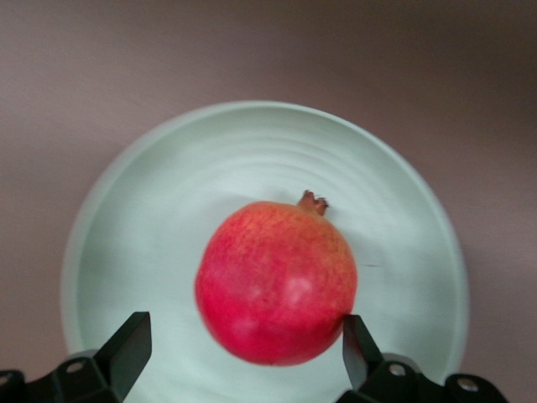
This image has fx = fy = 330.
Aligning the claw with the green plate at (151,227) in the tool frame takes 6.4 centimetres to the left and 3.9 centimetres up.
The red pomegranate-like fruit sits 13.5 centimetres from the camera.
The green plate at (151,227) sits 20.6 centimetres from the camera.
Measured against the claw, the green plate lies left.
